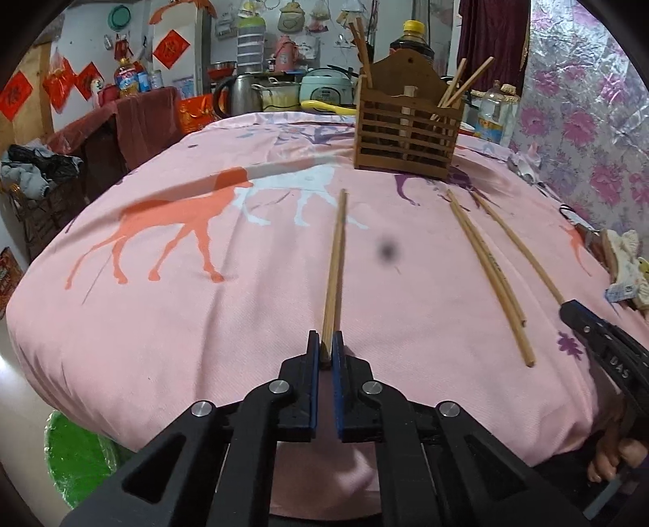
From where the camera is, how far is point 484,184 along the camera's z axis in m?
0.337

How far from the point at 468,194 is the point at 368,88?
19.7 centimetres

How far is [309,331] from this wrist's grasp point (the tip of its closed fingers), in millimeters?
11

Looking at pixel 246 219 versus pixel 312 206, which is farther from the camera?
pixel 312 206

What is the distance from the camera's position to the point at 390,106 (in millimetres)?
261

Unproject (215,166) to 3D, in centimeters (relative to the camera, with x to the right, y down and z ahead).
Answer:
(-16.0, -15.9, 31.2)

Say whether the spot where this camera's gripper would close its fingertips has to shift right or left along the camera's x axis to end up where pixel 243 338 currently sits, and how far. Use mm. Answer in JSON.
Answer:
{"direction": "left", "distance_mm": 44}

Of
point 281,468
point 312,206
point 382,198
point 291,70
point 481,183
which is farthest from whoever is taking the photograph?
point 291,70

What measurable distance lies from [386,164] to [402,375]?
29.0cm

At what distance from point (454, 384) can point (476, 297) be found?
0.078 meters

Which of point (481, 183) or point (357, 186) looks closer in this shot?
point (357, 186)

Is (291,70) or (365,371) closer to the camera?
(365,371)

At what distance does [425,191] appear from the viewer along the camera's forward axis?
283 millimetres

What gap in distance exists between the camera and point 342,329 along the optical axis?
137mm

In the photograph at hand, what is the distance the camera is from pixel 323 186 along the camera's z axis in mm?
271

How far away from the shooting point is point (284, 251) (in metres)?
0.185

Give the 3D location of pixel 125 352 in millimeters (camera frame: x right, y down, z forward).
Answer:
(-119, 46, 108)

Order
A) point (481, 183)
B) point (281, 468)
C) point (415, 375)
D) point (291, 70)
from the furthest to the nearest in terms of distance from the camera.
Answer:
point (291, 70) → point (481, 183) → point (415, 375) → point (281, 468)

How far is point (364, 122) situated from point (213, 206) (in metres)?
0.215

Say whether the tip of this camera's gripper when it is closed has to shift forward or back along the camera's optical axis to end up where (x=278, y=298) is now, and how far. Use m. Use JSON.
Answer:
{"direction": "forward", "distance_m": 0.020}

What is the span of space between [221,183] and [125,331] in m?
0.203

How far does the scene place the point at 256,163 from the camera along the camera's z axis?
0.314 meters

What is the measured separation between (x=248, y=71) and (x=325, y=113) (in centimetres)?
165.0

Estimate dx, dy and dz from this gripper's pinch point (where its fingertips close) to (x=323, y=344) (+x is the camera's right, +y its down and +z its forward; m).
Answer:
(-0.001, 0.001, -0.003)

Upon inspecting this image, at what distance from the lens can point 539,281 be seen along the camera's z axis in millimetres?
178

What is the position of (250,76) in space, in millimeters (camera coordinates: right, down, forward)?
(-316, -837, 765)

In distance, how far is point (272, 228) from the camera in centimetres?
20.6
